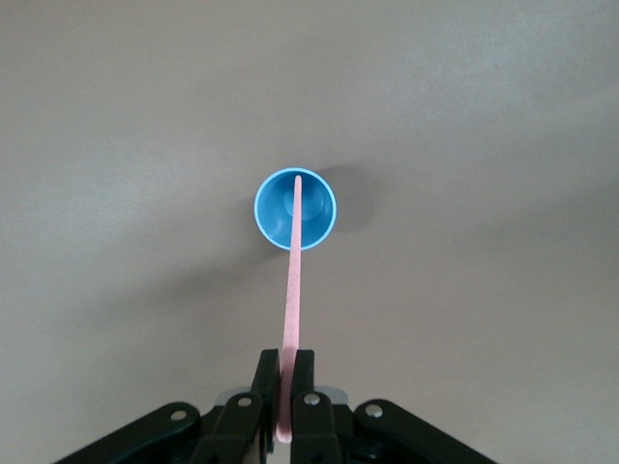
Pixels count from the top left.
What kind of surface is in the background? A plain, smooth grey surface
From the camera's point of view, is the blue cup @ x=317, y=215 or the point at x=105, y=336 farther away? the point at x=105, y=336
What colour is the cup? Blue
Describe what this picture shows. A black gripper holds a thin pale pink stick, with its tip over a blue cup on a plain grey surface.
Of the two, the point at x=297, y=179 and the pale pink chopstick @ x=292, y=280, which one is farther back? the point at x=297, y=179
